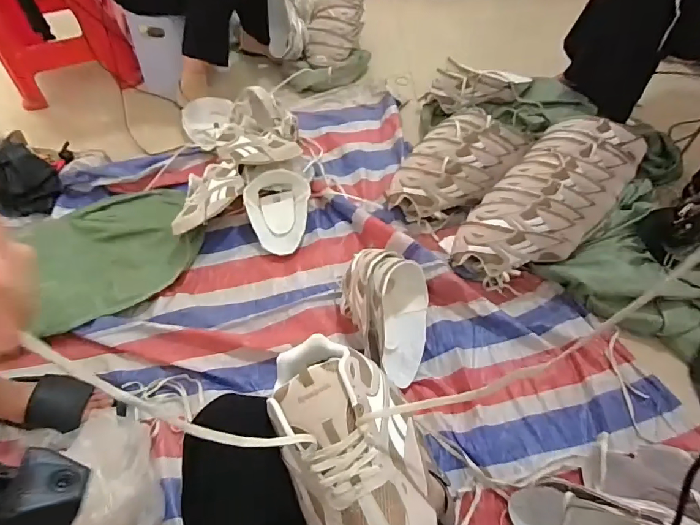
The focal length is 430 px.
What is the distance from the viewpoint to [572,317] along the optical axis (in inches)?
35.40

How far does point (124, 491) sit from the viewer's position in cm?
66.9

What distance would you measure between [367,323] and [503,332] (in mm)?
306

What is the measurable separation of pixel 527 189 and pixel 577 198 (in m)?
0.112

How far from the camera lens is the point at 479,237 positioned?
91.5 cm

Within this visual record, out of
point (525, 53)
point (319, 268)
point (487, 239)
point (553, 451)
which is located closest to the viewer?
point (553, 451)

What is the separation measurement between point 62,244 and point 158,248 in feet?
0.689

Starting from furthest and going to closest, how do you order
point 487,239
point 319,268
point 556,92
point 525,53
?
1. point 525,53
2. point 556,92
3. point 319,268
4. point 487,239

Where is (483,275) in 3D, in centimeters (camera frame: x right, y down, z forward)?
(29.3, 3.2, 94.3)

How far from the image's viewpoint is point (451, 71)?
1262 millimetres

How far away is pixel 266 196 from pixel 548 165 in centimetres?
68.2

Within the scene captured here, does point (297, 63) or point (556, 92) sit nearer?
point (556, 92)

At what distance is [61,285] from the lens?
940 millimetres

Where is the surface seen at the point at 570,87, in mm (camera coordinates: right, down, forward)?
(584, -456, 1184)

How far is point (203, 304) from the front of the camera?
995 millimetres

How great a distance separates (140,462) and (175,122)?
102.0 cm

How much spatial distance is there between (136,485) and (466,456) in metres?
0.579

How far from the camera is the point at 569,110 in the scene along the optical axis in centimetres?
110.4

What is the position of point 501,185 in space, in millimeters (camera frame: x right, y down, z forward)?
(352, -174, 1020)

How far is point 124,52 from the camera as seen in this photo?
1424mm

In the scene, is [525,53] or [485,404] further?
[525,53]

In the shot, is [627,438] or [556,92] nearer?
[627,438]

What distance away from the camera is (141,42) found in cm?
140.7
